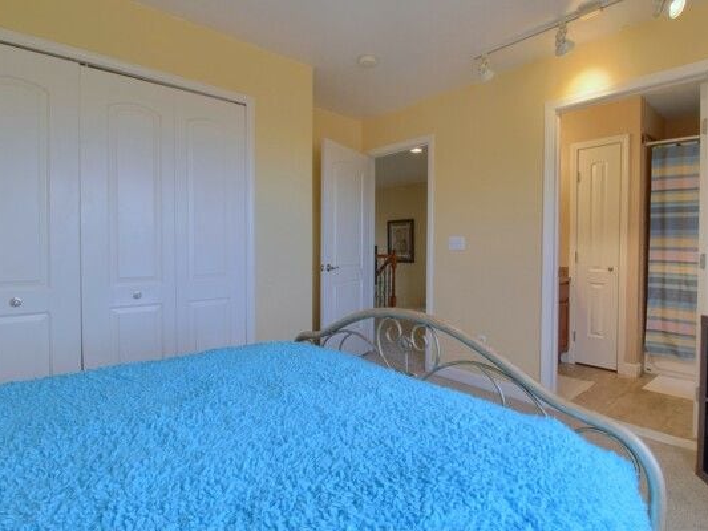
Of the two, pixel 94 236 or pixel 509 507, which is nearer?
pixel 509 507

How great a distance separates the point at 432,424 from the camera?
2.66 ft

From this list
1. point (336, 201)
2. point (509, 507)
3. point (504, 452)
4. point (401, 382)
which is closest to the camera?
point (509, 507)

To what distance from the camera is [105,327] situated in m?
2.15

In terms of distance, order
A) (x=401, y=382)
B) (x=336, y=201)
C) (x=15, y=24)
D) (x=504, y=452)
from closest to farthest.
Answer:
(x=504, y=452)
(x=401, y=382)
(x=15, y=24)
(x=336, y=201)

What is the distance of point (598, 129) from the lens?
3408 mm

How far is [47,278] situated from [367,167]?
107 inches

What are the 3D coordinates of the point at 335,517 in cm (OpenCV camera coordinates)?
(-3, 35, 56)

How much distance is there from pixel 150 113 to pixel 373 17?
1.36 metres

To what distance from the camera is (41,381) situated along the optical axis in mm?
1195

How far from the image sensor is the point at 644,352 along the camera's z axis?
10.8 ft

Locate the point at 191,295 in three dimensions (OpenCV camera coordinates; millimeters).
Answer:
(-968, 179, 2431)

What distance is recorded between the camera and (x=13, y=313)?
75.7 inches

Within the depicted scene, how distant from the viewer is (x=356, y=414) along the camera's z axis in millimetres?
877

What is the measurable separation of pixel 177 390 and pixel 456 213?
8.49ft

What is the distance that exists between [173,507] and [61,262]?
74.6 inches

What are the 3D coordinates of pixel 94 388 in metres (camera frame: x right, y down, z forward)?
(-0.71, 0.34, 1.12)

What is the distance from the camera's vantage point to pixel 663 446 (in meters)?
2.12

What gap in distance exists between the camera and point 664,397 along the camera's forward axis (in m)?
2.79

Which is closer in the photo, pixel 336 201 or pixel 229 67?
pixel 229 67

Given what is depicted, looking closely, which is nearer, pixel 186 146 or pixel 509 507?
pixel 509 507

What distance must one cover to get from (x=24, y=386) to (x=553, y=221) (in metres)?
2.78

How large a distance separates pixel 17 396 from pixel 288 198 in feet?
6.49
